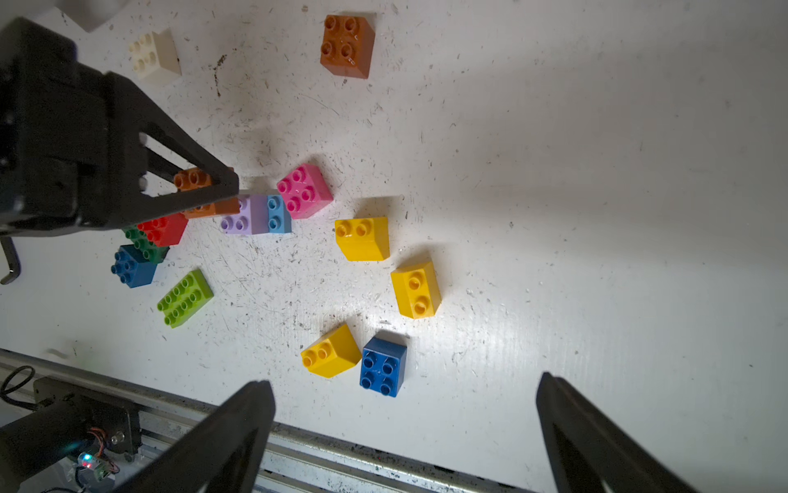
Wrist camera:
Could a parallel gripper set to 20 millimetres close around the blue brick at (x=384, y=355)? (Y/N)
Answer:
N
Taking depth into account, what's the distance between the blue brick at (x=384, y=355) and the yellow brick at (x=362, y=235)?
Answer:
90 millimetres
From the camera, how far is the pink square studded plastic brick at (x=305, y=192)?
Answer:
218 millimetres
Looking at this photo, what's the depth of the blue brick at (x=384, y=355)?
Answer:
214 millimetres
